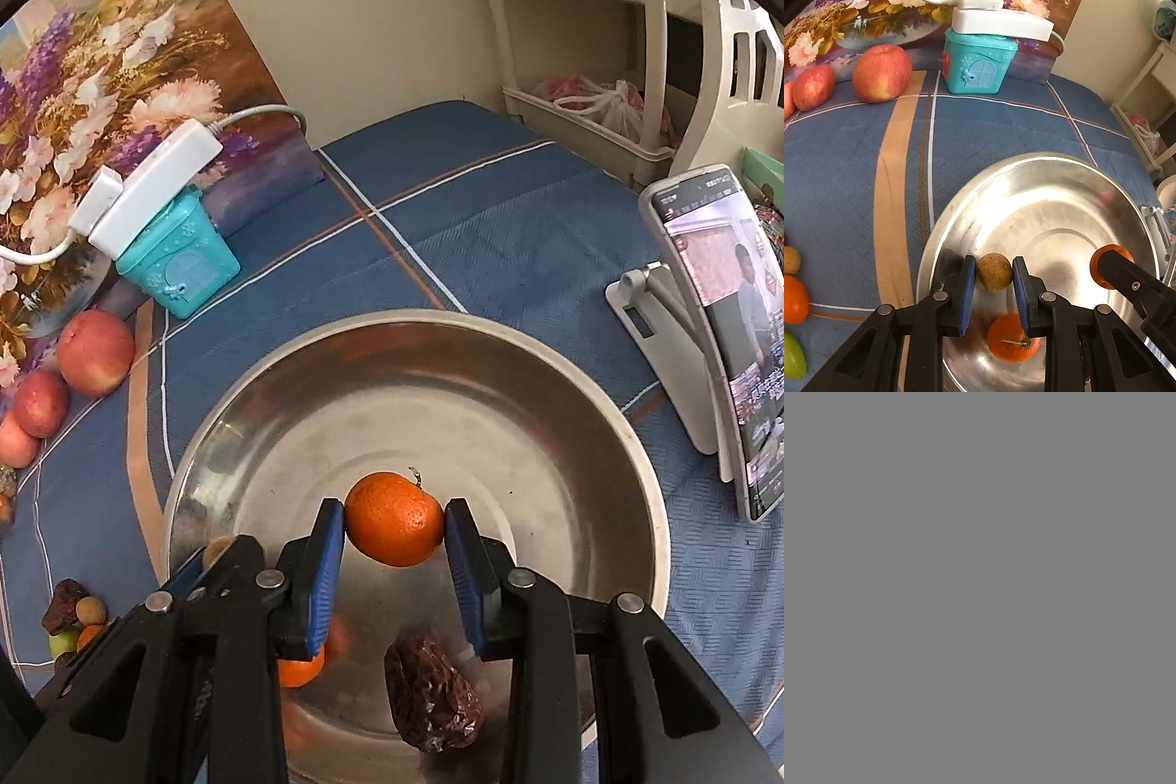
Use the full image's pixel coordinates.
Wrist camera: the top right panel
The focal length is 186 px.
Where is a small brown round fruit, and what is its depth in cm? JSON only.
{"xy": [994, 272], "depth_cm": 11.0}
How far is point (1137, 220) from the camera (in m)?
0.16
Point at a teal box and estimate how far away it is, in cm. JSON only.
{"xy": [977, 68], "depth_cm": 16.8}
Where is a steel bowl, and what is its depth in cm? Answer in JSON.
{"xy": [1019, 168], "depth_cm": 13.6}
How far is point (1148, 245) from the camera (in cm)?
14.8
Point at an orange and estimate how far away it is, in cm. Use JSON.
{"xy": [1013, 337], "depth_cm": 9.3}
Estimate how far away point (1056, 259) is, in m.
0.15
